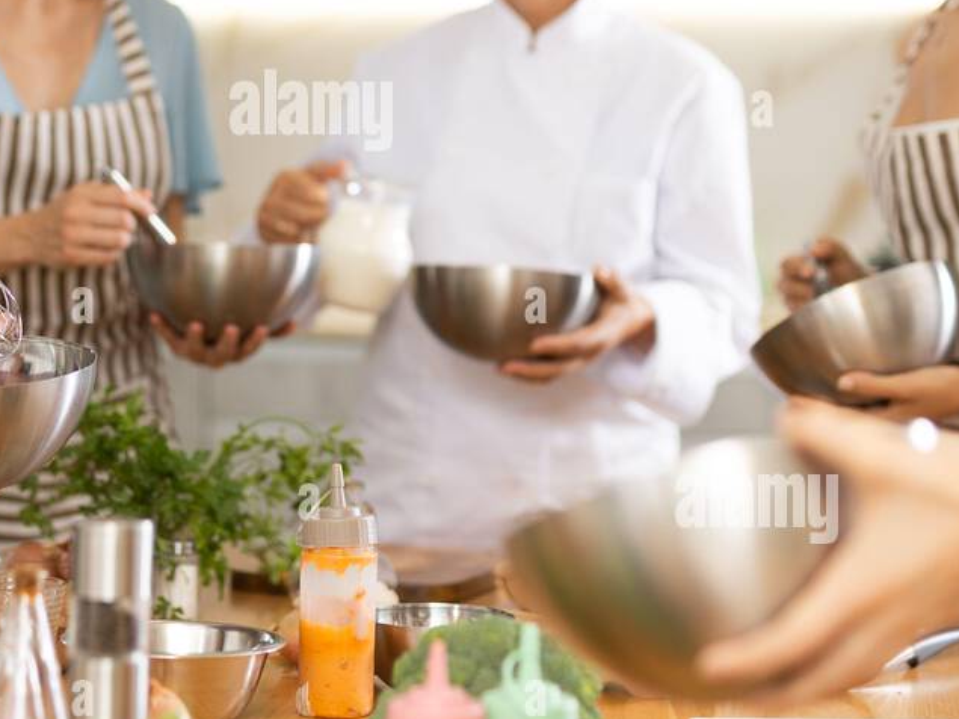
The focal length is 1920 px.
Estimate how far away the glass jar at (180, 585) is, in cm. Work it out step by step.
Edge pixels: (179, 540), (176, 620)
Physical size: about 6.8 cm
Size in pixels = sqrt((179 - 176)^2 + (620 - 540)^2) = 80 px
Depth = focal length * physical size / size in pixels = 1920 * 6.8 / 80 = 163.2 cm
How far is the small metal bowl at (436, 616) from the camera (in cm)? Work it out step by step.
Edge pixels: (379, 685), (507, 611)
Physical size: about 11.5 cm
Size in pixels = sqrt((507 - 379)^2 + (685 - 611)^2) = 148 px
Depth = focal length * physical size / size in pixels = 1920 * 11.5 / 148 = 149.2 cm
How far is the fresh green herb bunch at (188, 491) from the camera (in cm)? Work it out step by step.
Edge pixels: (16, 517), (359, 455)
Physical size: about 30.9 cm
Size in pixels = sqrt((359 - 16)^2 + (517 - 455)^2) = 349 px
Depth = focal length * physical size / size in pixels = 1920 * 30.9 / 349 = 170.0 cm
